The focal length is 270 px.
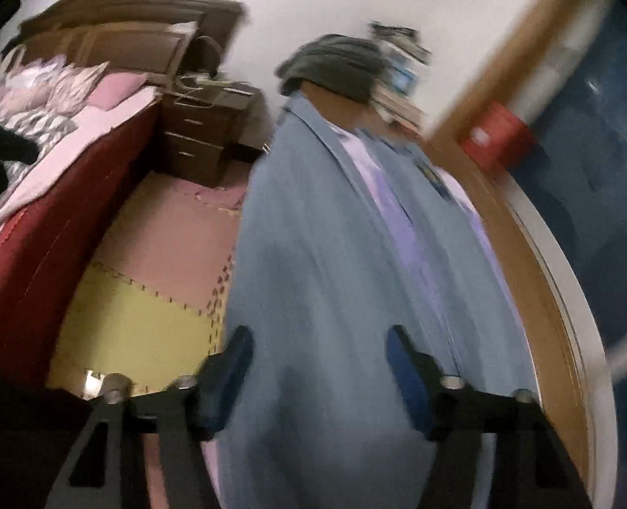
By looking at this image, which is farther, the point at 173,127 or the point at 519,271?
the point at 173,127

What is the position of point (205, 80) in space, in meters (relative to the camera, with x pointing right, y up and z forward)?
(-0.599, 0.970, 1.143)

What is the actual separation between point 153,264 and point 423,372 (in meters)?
1.172

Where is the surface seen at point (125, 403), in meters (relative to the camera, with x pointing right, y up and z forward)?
(-0.051, -0.040, 0.049)

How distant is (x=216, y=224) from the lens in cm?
126.5

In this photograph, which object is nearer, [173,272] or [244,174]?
[173,272]

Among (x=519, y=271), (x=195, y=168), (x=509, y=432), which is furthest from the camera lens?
(x=195, y=168)

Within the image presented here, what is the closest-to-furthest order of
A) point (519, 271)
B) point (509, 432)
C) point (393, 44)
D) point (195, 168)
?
point (509, 432) → point (519, 271) → point (393, 44) → point (195, 168)

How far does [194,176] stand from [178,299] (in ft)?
2.277

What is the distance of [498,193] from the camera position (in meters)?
0.528

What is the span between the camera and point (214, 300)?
1.026 metres

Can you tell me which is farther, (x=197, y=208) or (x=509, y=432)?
(x=197, y=208)

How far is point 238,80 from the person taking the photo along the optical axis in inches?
47.00

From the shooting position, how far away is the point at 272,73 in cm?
118.6

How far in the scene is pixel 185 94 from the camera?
3.324 ft

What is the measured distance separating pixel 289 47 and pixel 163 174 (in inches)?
39.04

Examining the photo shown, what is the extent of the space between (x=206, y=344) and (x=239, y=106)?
3.555ft

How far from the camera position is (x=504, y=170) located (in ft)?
1.729

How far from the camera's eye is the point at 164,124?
3.392ft

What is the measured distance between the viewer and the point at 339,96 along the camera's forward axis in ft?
2.496

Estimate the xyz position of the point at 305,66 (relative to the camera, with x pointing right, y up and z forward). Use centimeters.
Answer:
(-2.5, 59.1, 67.7)

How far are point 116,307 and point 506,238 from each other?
1.270 m

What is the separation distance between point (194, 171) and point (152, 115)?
39.5cm
